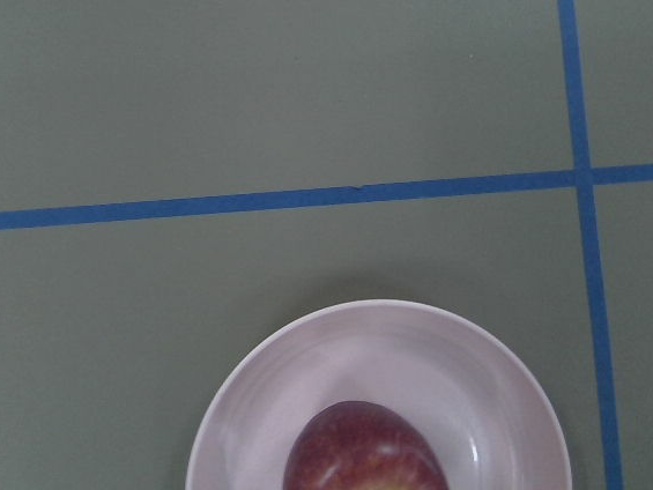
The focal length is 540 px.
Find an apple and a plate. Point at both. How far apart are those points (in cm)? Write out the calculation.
Apple: at (356, 446), depth ~ 24.5 cm
Plate: at (417, 359), depth ~ 29.8 cm
Difference in the image plane ~ 4.8 cm
Depth difference = 29.8 - 24.5 = 5.3 cm
Distance = sqrt(difference in the image plane**2 + depth difference**2) = sqrt(4.8**2 + 5.3**2) = 7.2 cm
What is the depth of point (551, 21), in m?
0.319
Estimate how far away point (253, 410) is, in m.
0.295
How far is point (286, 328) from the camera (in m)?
0.278
